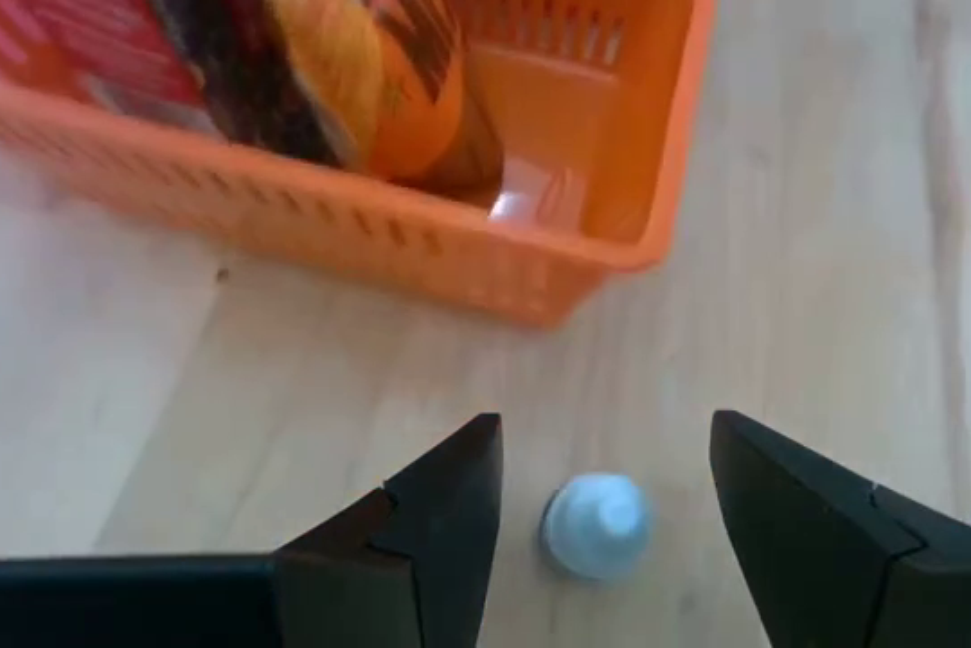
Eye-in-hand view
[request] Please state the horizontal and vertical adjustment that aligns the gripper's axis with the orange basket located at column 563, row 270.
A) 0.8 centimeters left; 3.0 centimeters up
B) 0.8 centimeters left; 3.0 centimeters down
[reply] A
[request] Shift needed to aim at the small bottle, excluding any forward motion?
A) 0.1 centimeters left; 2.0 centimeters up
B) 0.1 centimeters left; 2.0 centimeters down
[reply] B
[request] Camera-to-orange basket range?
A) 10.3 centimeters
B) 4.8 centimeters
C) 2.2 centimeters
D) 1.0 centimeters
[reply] A
